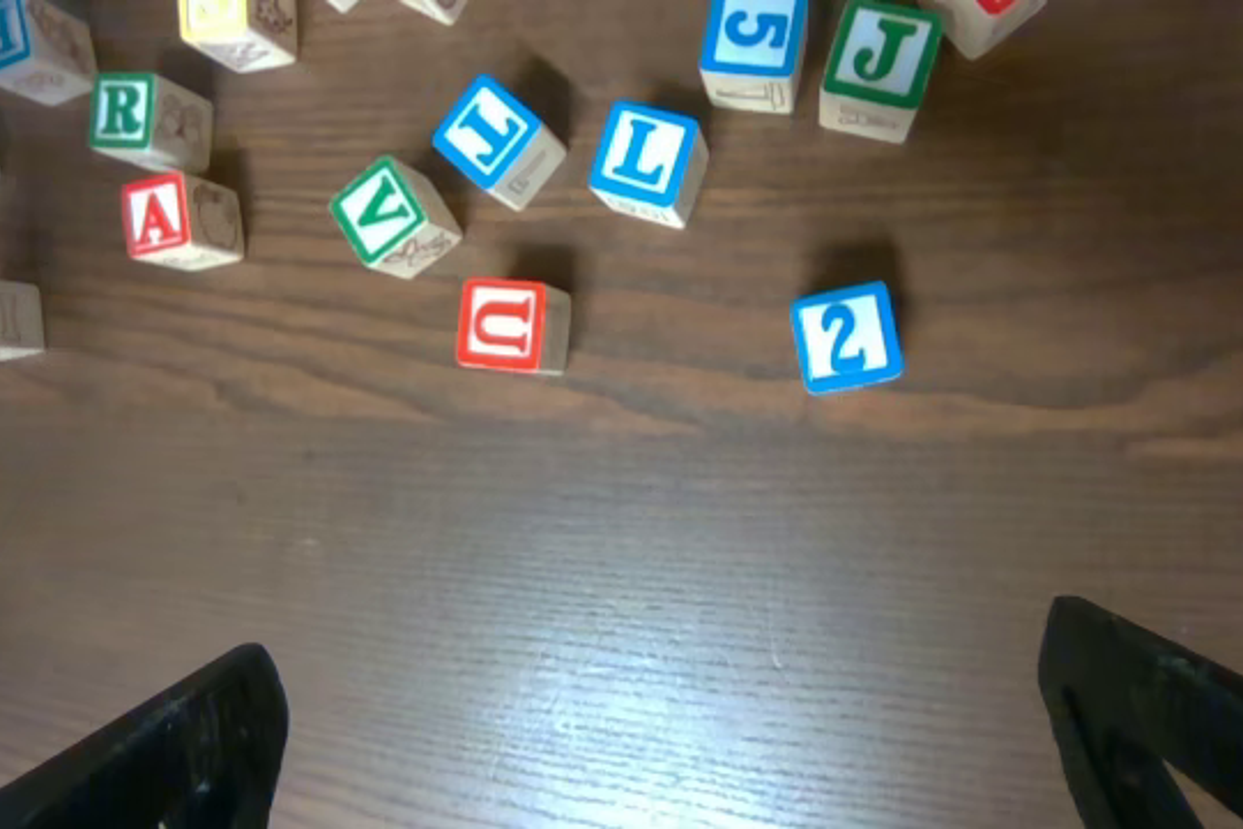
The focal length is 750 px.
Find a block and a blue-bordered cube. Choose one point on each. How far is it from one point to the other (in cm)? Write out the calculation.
Block: pixel (880, 65), depth ≈ 22.5 cm
Blue-bordered cube: pixel (850, 353), depth ≈ 22.9 cm
Difference in the image plane ≈ 8.8 cm
Depth difference = 22.9 - 22.5 = 0.4 cm
Total distance = sqrt(difference in the image plane^2 + depth difference^2) = sqrt(8.8^2 + 0.4^2) = 8.8 cm
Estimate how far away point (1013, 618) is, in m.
0.247
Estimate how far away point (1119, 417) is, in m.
0.240
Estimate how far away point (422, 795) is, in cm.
29.6
